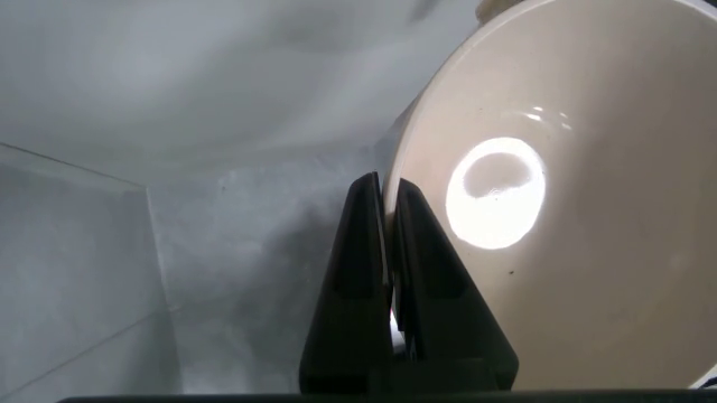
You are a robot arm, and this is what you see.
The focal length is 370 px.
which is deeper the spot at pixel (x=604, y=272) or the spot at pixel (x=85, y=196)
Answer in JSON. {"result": "spot at pixel (x=85, y=196)"}
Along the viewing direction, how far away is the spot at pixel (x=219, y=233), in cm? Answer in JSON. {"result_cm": 70.6}
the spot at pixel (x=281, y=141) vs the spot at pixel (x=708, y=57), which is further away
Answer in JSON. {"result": "spot at pixel (x=281, y=141)"}
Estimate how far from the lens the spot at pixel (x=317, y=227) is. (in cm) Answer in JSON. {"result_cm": 74.1}
